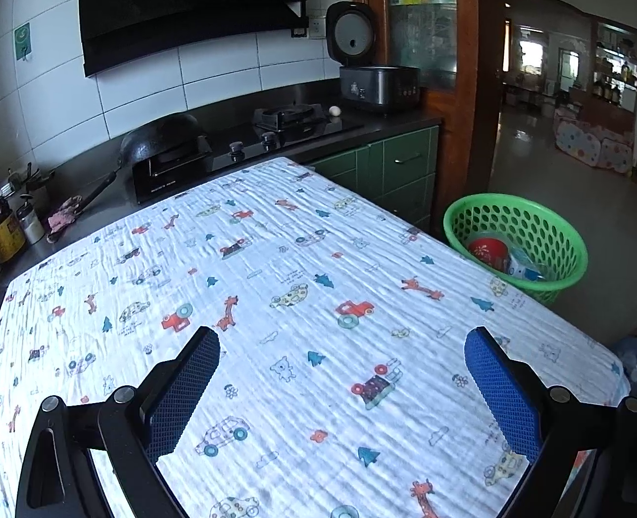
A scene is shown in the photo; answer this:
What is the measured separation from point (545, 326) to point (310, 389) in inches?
10.45

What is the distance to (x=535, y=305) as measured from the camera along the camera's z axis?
29.6cm

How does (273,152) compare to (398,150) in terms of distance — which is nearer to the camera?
(273,152)

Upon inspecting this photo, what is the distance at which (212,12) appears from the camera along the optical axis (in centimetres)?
79.1

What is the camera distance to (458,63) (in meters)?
0.909

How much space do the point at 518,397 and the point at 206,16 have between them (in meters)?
1.255

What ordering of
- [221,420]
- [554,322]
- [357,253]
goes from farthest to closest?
[357,253] → [554,322] → [221,420]

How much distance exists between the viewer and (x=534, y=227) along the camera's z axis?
50.5 centimetres

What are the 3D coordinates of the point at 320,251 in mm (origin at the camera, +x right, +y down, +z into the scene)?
(3, -11, 421)

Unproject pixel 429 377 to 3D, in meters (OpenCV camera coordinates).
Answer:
(0.101, 0.112, 0.256)

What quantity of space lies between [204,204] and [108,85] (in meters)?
0.764

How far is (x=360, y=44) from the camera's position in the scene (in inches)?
43.41

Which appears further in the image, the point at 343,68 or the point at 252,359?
the point at 343,68

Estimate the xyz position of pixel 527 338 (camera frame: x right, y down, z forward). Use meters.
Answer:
(0.222, 0.089, 0.265)

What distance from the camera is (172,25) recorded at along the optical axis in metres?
0.745

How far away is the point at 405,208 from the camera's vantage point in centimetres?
120.2

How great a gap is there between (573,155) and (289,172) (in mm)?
3918

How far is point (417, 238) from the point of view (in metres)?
0.421

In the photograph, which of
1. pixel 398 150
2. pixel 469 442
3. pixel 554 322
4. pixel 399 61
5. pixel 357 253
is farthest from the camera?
pixel 399 61

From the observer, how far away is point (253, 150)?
84.7 centimetres

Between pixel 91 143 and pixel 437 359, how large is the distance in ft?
4.047

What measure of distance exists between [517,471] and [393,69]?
3.873 ft
